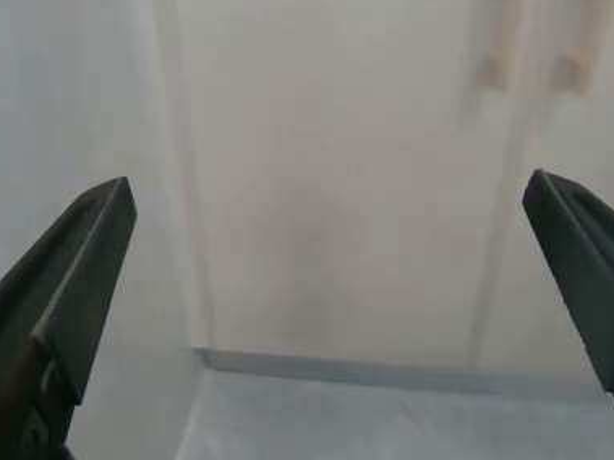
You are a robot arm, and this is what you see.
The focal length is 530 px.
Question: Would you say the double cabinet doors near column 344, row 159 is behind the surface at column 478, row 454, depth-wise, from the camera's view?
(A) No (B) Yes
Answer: A

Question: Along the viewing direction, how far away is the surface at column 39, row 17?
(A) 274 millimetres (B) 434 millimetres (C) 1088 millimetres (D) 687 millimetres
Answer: B

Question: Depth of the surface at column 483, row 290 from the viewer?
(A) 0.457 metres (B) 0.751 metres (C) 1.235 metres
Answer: B

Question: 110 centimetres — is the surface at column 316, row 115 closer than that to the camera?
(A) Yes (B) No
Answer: A

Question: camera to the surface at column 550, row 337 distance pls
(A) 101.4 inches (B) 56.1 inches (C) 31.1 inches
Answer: C

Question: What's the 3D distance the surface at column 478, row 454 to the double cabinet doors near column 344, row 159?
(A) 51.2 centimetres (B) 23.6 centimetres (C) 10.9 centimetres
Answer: A

